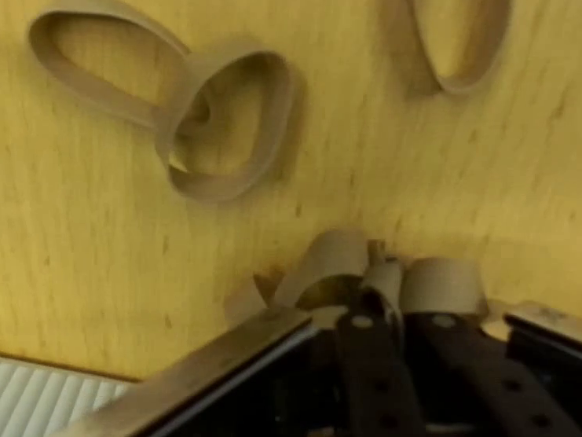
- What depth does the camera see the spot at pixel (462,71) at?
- 167 millimetres.
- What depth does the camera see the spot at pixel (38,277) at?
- 199 millimetres.
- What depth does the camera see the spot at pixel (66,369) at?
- 218 millimetres.
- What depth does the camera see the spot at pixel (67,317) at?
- 208 millimetres.
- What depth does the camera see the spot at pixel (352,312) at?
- 131 millimetres.
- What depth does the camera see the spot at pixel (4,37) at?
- 159 millimetres.
